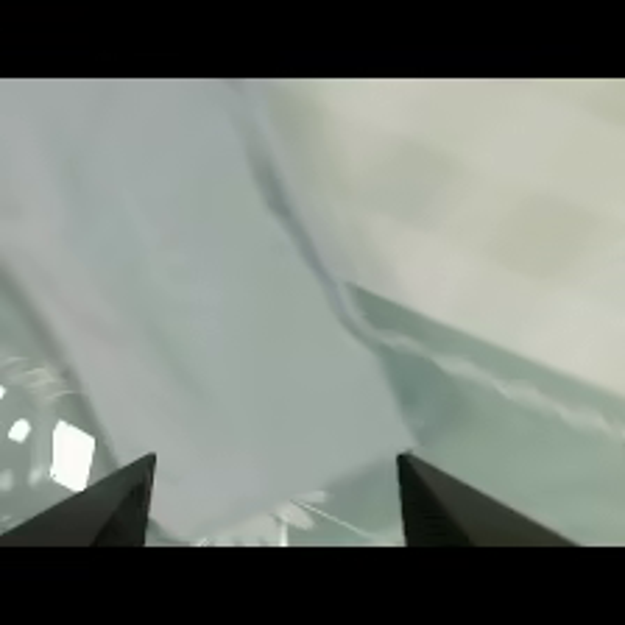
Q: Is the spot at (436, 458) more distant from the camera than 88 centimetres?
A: No
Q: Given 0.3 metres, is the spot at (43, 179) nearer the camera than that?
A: No
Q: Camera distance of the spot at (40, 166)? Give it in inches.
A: 16.2 inches
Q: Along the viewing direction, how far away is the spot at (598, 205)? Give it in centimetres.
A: 31.1 centimetres
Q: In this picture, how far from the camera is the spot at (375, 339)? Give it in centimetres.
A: 36.3 centimetres
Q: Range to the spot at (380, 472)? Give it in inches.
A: 14.9 inches
